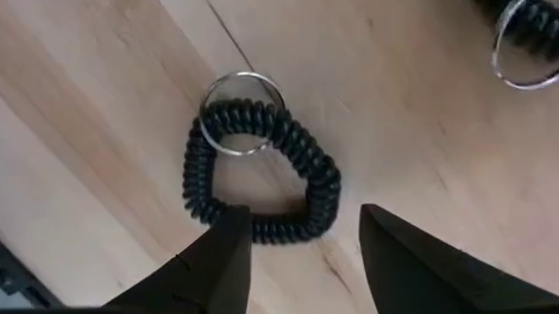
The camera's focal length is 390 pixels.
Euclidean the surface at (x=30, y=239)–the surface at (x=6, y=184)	2.8 cm
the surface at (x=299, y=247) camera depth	13.2 cm
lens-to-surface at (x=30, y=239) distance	16.9 cm
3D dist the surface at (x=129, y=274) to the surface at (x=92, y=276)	2.1 cm
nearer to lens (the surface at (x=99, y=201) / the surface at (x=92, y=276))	the surface at (x=99, y=201)
